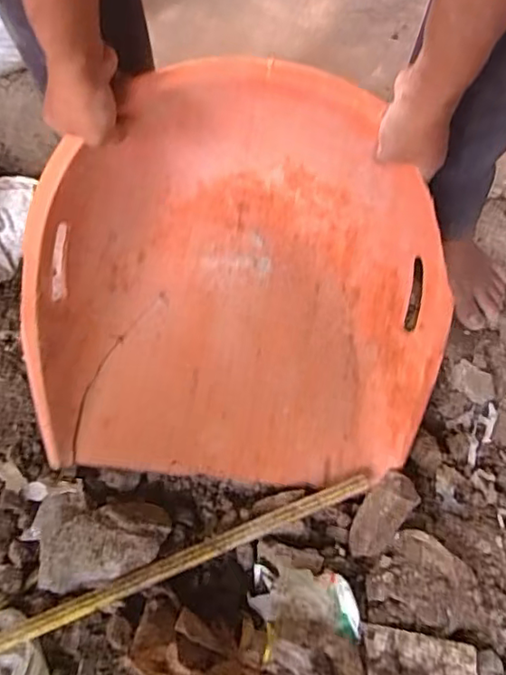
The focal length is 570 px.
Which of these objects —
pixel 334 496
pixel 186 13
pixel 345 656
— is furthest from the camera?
pixel 186 13

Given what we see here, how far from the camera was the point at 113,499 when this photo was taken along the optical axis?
58.1cm

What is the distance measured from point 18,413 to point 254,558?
0.29m

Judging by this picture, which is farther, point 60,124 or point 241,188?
point 241,188

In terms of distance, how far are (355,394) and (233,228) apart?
243mm

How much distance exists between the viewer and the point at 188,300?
0.67 metres

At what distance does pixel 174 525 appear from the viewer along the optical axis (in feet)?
1.91

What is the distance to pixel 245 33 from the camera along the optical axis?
1.01 m

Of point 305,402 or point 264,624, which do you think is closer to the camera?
point 264,624

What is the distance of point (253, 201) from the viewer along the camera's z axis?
27.54 inches

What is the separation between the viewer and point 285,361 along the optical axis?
0.65 m

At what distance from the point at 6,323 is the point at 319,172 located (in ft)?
1.37

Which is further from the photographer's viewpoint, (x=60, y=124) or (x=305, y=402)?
(x=305, y=402)

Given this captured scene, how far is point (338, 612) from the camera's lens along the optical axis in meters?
0.53

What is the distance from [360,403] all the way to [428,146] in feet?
0.91

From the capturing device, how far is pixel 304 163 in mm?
667

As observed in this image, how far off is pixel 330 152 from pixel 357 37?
536 millimetres

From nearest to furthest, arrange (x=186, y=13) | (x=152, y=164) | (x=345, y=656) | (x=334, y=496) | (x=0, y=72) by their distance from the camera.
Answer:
(x=345, y=656)
(x=334, y=496)
(x=152, y=164)
(x=0, y=72)
(x=186, y=13)

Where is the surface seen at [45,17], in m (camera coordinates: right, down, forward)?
(-0.159, -0.245, 0.410)

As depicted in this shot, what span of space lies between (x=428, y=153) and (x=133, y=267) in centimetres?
34.6

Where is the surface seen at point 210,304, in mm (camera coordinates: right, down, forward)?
(-51, -40, 672)

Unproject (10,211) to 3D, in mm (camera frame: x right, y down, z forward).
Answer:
(-319, -166, 727)

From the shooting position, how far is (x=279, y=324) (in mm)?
664
